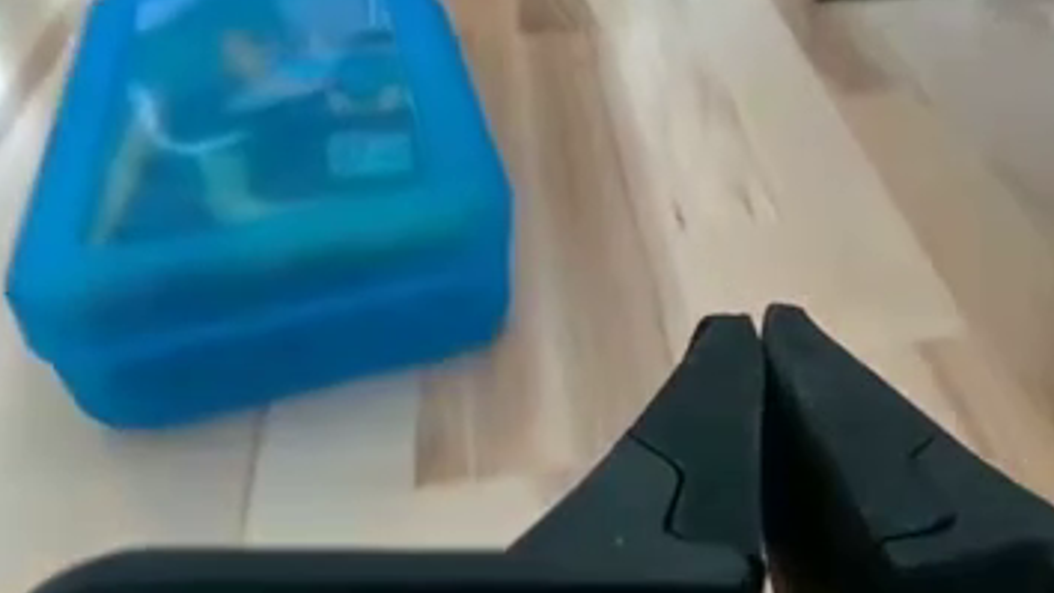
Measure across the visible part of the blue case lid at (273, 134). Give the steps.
Physical size: about 13.3 cm
Opposite edges: (40, 177), (473, 99)
Size in the image = sqrt((473 - 40)^2 + (177 - 99)^2) = 440 px
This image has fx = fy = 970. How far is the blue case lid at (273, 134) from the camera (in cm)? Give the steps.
Depth = focal length * physical size / size in the image = 970 * 13.3 / 440 = 29.3 cm
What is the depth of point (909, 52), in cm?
46.0
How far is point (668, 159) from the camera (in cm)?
38.6
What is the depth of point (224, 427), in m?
0.276
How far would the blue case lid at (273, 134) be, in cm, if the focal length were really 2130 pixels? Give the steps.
Depth = focal length * physical size / size in the image = 2130 * 13.3 / 440 = 64.4 cm
